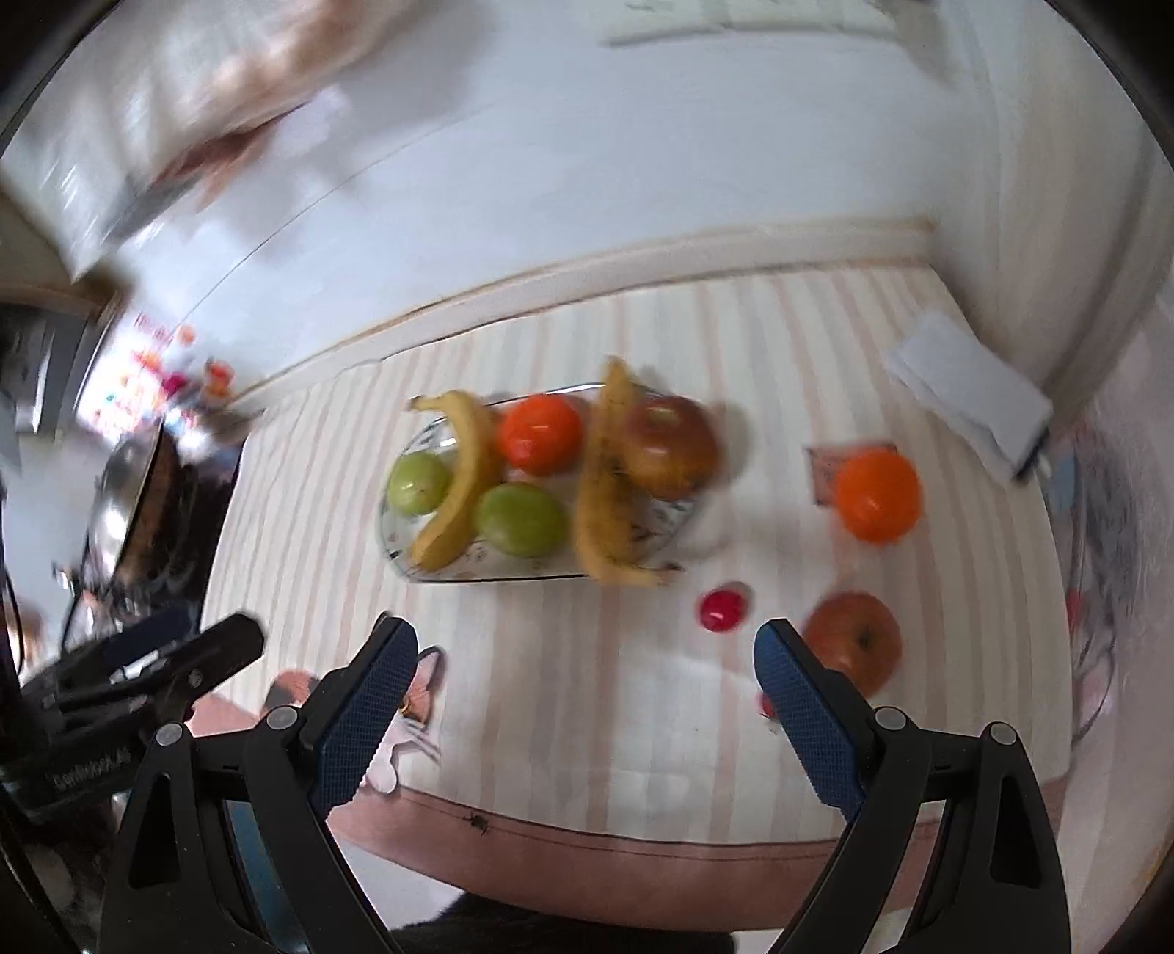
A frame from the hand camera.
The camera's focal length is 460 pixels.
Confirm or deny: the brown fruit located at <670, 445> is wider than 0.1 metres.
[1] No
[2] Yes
1
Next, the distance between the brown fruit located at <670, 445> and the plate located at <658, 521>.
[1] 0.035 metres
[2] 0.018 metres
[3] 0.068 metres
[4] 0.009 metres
3
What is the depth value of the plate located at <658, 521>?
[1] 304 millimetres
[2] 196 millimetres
1
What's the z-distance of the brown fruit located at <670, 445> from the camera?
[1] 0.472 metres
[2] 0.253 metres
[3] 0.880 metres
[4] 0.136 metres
2
